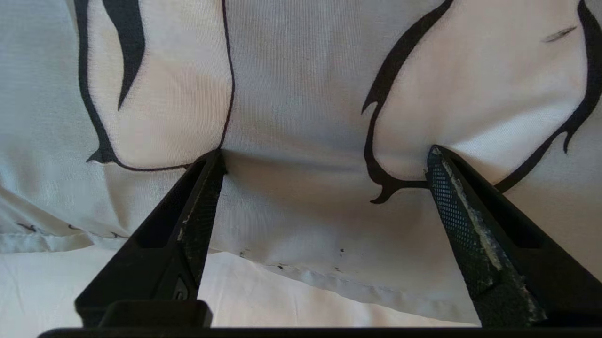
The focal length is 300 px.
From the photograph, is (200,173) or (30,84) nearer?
(200,173)

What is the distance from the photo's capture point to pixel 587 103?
10.0 centimetres

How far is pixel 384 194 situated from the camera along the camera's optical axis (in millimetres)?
127

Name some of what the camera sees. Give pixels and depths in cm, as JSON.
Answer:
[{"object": "fabric", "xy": [301, 94], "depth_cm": 11.2}]

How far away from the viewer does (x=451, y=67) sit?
0.336 feet

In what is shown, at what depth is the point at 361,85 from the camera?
108 mm

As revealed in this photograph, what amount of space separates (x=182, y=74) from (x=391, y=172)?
9.2 cm

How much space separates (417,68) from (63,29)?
0.14 metres

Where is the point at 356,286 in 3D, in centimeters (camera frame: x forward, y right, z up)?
(16.1, 2.8, -6.1)

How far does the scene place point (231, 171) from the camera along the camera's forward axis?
13.2cm

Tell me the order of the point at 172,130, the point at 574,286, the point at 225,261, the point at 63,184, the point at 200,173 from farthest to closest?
1. the point at 225,261
2. the point at 63,184
3. the point at 172,130
4. the point at 200,173
5. the point at 574,286

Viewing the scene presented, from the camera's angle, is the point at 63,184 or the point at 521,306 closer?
the point at 521,306

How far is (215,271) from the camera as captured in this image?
22.9 centimetres

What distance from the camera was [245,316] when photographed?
8.61 inches

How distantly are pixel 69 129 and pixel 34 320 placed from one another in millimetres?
216

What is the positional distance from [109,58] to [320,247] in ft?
0.40

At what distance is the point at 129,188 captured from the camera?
5.56 inches

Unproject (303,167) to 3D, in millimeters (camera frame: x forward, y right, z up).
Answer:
(126, 0, 1)
